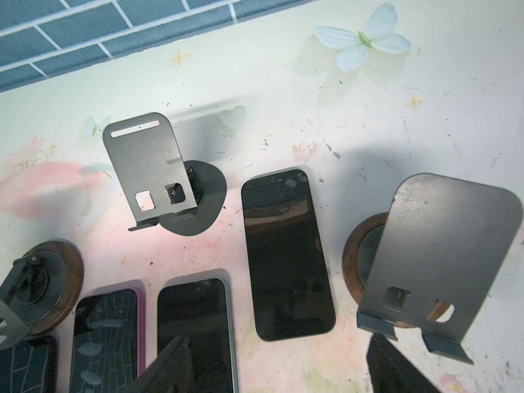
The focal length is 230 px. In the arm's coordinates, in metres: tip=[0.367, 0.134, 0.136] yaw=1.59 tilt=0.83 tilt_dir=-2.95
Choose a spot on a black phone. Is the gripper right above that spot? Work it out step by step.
Black phone: pixel (291, 291)
Spot straight below the gripper: (296, 323)
Offset right in the image: about -0.004 m
Offset up in the image: about 0.024 m
Image right, in the arm's axes = (cos(yaw), sin(yaw)) = (cos(1.59), sin(1.59)) = (-0.019, 1.000)
Image up, in the arm's axes = (-sin(yaw), cos(yaw)) = (-1.000, -0.019)
Move = offset right * image right + offset up * image up = -0.004 * (-0.019, 1.000) + 0.024 * (-1.000, -0.019) = (-0.024, -0.004) m
Goal = tip + move = (0.367, 0.134) + (-0.024, -0.004) = (0.343, 0.130) m
Length of the move = sqrt((-0.024)^2 + (-0.004)^2) = 0.024 m
Lined up (within 0.02 m)? 0.024 >= 0.02, so no
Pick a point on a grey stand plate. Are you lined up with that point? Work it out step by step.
Grey stand plate: pixel (453, 223)
Spot straight below the gripper: (296, 323)
Offset right in the image: about 0.102 m
Offset up in the image: about 0.057 m
Image right, in the arm's axes = (cos(yaw), sin(yaw)) = (cos(1.59), sin(1.59)) = (-0.019, 1.000)
Image up, in the arm's axes = (-sin(yaw), cos(yaw)) = (-1.000, -0.019)
Move = offset right * image right + offset up * image up = 0.102 * (-0.019, 1.000) + 0.057 * (-1.000, -0.019) = (-0.059, 0.101) m
Goal = tip + move = (0.367, 0.134) + (-0.059, 0.101) = (0.308, 0.235) m
Length of the move = sqrt((-0.059)^2 + 0.101^2) = 0.117 m
Lined up (within 0.02 m)? 0.117 >= 0.02, so no
